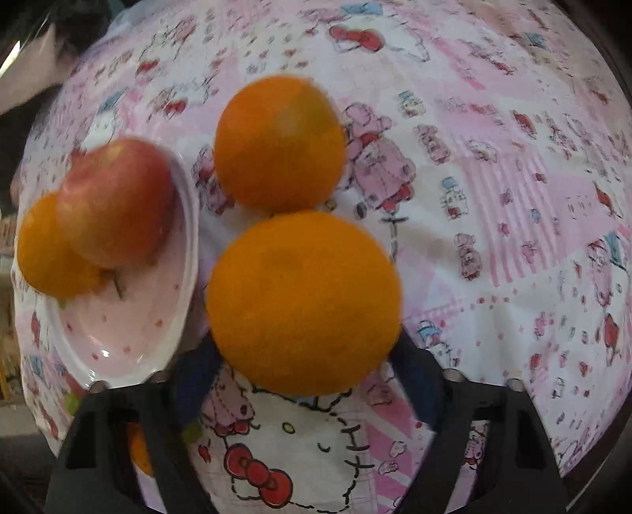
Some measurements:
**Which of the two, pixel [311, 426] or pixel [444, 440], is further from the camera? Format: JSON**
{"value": "pixel [311, 426]"}

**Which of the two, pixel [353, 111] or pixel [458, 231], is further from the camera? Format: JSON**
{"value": "pixel [353, 111]"}

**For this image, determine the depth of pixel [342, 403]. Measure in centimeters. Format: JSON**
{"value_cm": 11.6}

